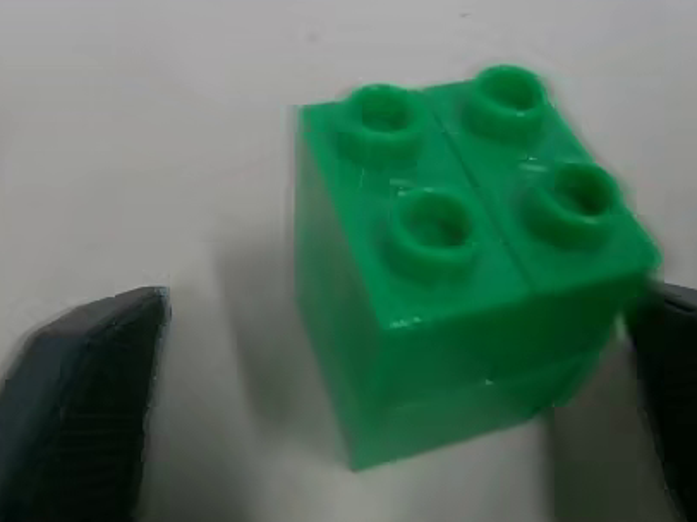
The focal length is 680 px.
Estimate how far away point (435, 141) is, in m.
0.08
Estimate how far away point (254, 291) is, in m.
0.11
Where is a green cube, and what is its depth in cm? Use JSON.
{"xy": [474, 260], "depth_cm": 7.0}
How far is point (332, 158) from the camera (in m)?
0.08
